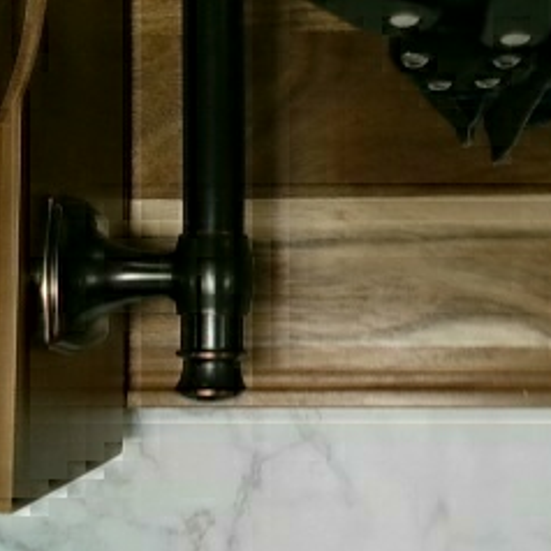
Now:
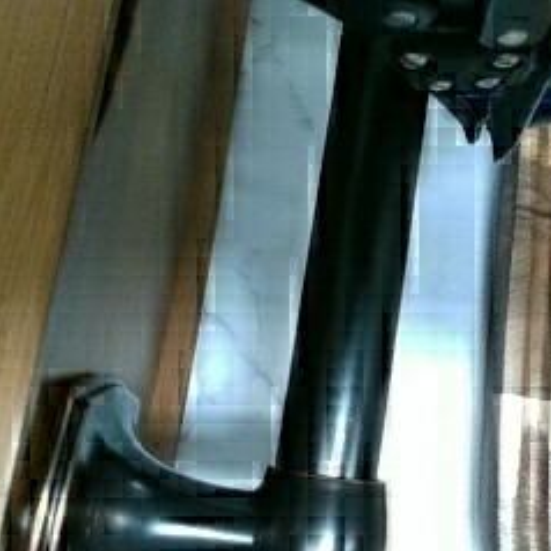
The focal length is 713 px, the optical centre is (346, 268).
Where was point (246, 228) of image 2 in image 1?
out of view
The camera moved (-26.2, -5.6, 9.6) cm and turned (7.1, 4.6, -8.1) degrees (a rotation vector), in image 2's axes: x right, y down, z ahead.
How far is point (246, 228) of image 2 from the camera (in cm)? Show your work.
In image 1: out of view, so can't triangulate
Estimated depth ~ 22.6 cm
